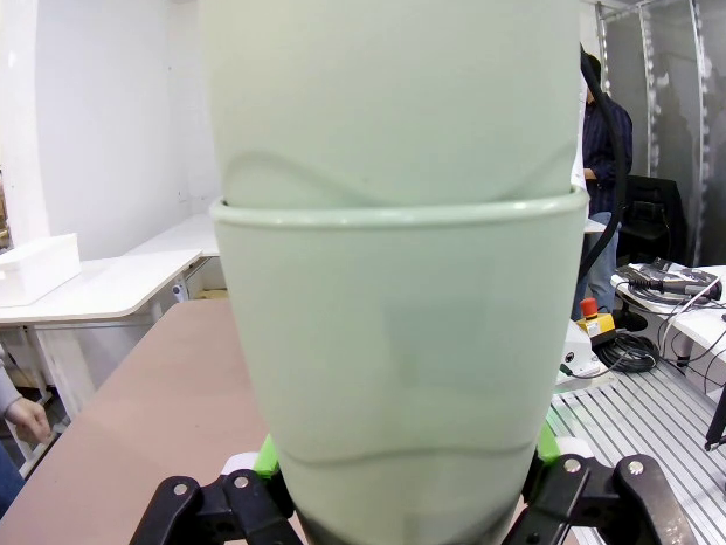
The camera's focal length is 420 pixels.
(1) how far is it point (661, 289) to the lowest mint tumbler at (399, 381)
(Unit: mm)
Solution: 1100 millimetres.
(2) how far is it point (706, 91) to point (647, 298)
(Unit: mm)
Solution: 2450 millimetres.
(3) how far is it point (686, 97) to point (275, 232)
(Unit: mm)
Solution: 3486 millimetres.
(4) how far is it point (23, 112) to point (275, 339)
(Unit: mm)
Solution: 2061 millimetres.
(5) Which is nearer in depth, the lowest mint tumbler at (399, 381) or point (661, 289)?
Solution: The lowest mint tumbler at (399, 381).
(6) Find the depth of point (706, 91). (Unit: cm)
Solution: 203.2 centimetres.
